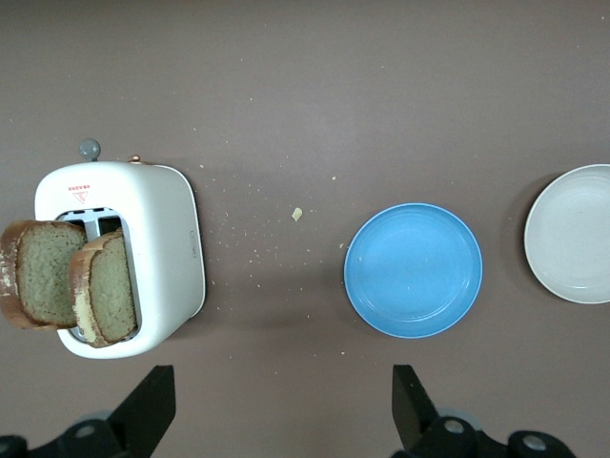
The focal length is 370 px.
From this vantage point, how far off is the spot at pixel (49,52)? I need it in m. Leave out the unit.

0.537

How far does the spot at pixel (439,114) lie from the point of view of this shot? I need it in m. Leave out the unit.

0.529

How far apart are the spot at pixel (49,52) and the spot at pixel (221,236) in real space, point to point? I need it in m. Leave out the unit.

0.368

I need the actual distance from the spot at pixel (528,32) to the spot at pixel (439,114), not the on-screen one. I need it in m. Leave out the unit.

0.163

From the camera's viewpoint, is the spot at pixel (136,198) closer in than the spot at pixel (221,236)?

Yes

Can you tell if the spot at pixel (559,364) is closer to the camera than the spot at pixel (19,306)?

No

How far away does the spot at pixel (528,32) sit from the point where this was shot? I need it in m. Leave out the unit.

0.513

